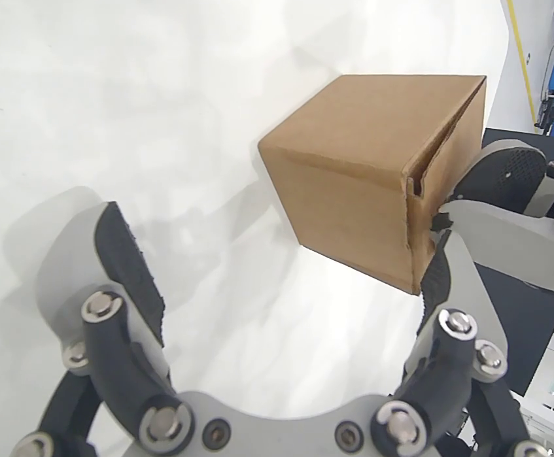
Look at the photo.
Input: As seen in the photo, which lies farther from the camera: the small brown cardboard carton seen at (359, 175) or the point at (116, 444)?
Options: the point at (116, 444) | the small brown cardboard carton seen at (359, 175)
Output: the point at (116, 444)
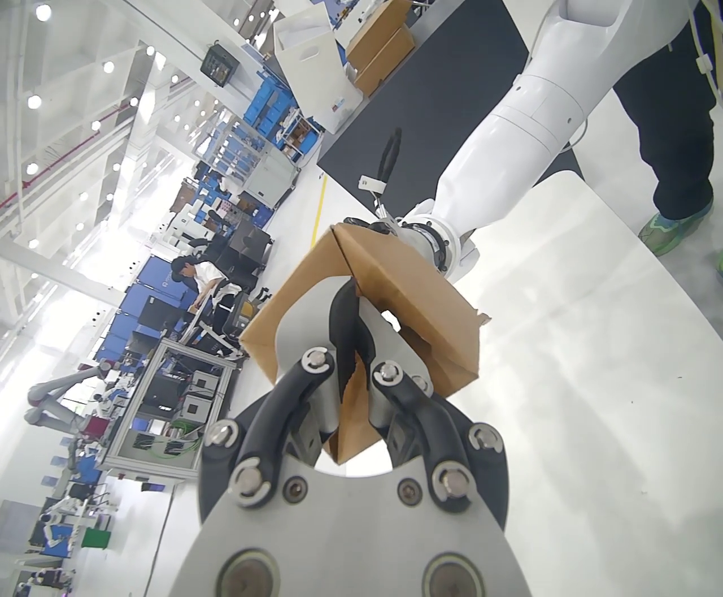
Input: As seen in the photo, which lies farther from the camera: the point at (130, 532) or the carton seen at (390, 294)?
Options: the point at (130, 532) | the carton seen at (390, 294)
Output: the point at (130, 532)
